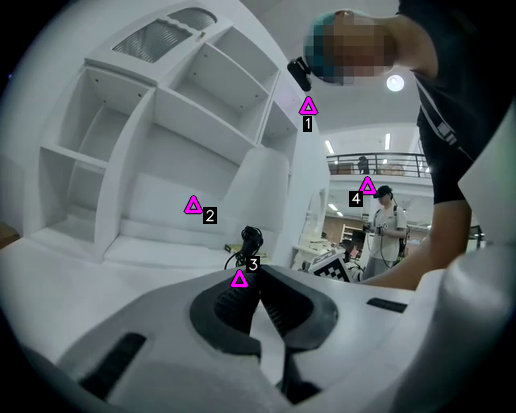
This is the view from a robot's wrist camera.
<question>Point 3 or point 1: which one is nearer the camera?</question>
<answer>Point 3</answer>
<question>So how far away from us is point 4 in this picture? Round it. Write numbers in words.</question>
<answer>One hundred thirteen inches</answer>
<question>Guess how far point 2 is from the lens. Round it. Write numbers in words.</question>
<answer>Twenty-two inches</answer>
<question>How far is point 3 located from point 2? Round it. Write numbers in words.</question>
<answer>Twenty-two inches</answer>
